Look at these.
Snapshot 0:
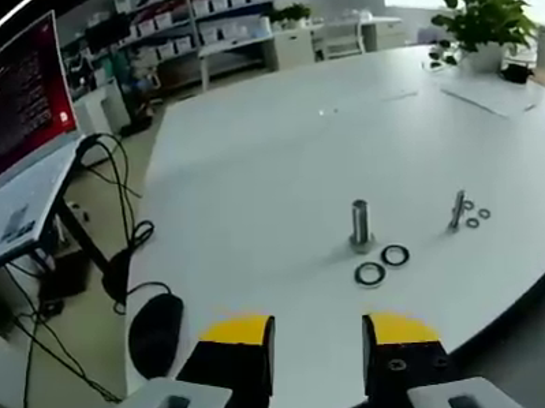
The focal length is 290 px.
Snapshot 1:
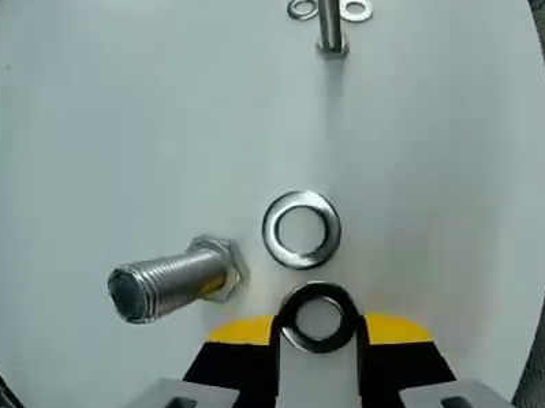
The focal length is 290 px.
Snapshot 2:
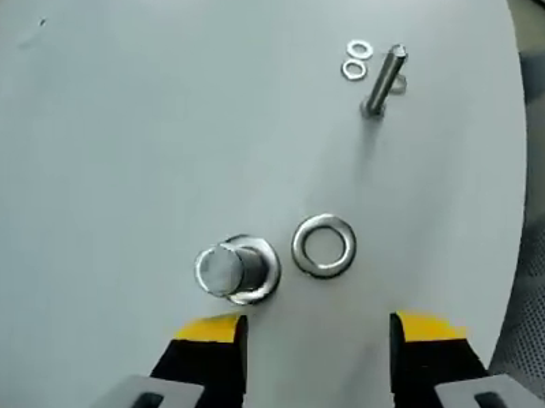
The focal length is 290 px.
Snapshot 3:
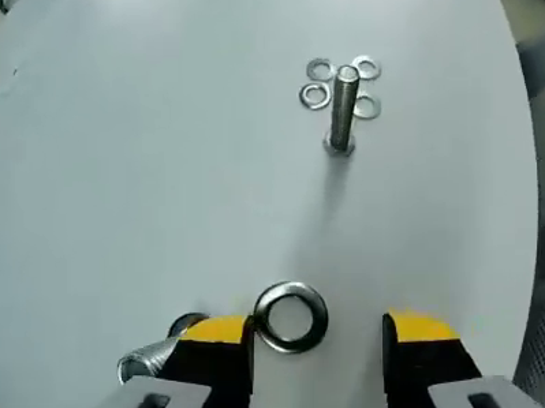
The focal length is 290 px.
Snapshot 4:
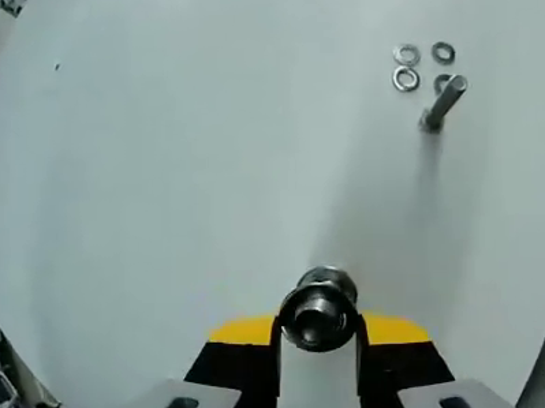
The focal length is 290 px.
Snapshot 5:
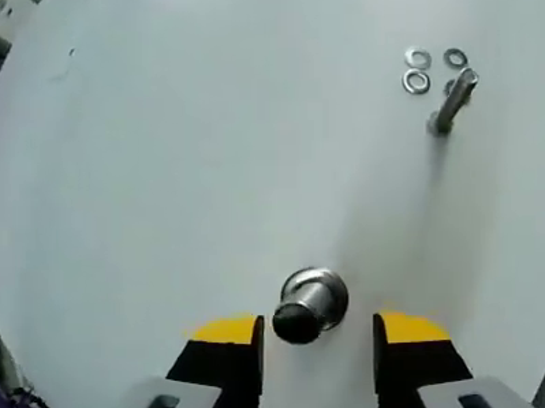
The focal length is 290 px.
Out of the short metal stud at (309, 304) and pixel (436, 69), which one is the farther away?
Pixel (436, 69)

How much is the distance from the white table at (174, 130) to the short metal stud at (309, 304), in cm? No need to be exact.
17 cm

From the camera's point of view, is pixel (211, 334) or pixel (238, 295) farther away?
Pixel (238, 295)

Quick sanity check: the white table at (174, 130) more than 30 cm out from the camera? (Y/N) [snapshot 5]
N

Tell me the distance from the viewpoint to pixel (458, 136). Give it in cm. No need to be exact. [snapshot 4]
16 cm

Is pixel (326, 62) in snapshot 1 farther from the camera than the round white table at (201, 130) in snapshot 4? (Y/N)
N

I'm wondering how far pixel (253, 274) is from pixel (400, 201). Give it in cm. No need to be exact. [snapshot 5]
10 cm

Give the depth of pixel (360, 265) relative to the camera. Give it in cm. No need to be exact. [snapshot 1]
12 cm

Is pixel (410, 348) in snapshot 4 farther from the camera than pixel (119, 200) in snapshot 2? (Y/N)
N

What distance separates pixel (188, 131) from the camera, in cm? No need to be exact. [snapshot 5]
21 cm

